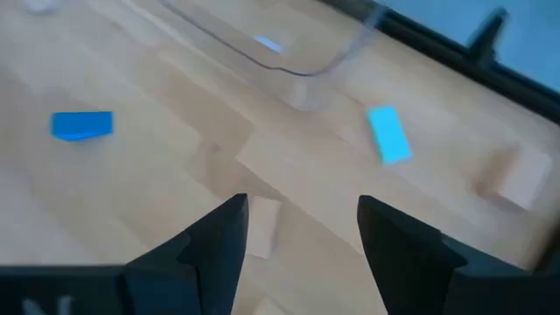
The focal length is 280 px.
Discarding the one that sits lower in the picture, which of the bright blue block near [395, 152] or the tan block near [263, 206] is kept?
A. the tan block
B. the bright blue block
B. the bright blue block
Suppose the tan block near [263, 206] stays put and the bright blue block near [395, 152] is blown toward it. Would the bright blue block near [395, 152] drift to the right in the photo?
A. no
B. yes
A. no
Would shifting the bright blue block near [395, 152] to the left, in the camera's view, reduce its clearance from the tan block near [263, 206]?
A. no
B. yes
B. yes
